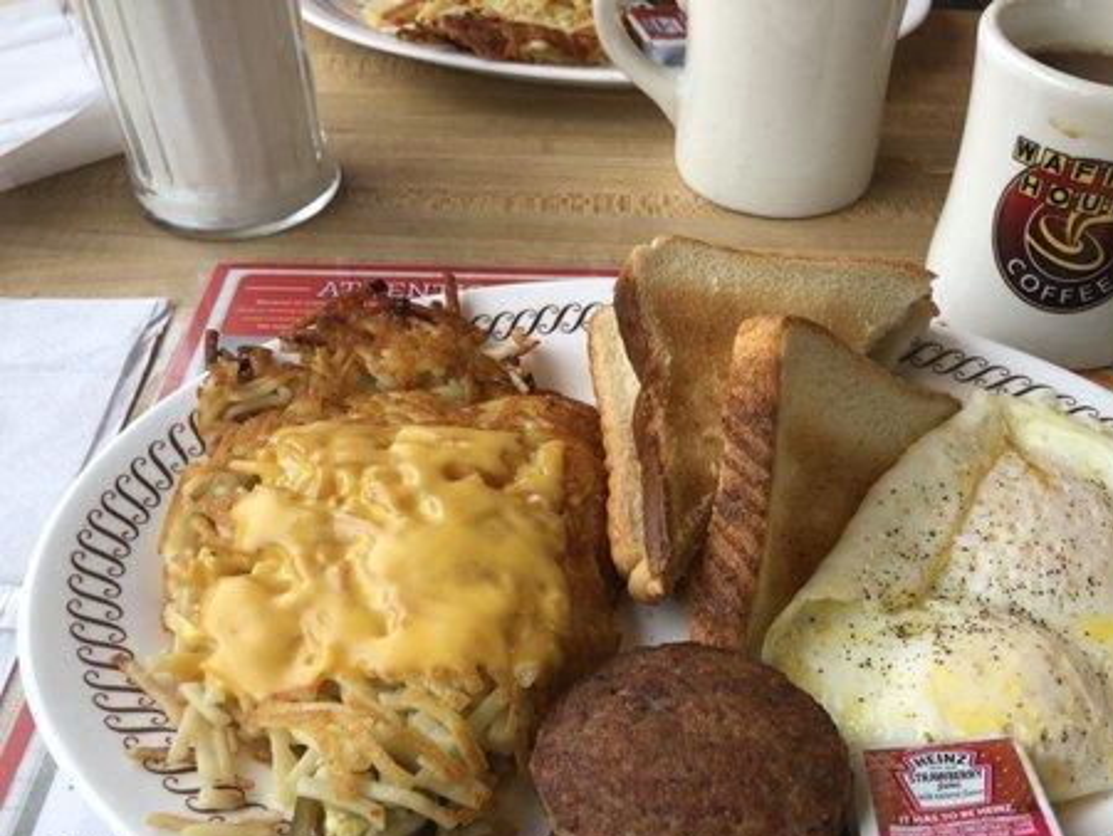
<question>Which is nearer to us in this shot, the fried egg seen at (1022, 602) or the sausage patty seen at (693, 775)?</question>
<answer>the sausage patty</answer>
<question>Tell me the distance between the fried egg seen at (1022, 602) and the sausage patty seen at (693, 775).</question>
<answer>11.5 centimeters</answer>
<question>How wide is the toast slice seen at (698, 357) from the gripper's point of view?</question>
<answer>9.0 centimeters</answer>
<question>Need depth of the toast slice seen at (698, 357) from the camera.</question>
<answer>48.1 centimeters</answer>
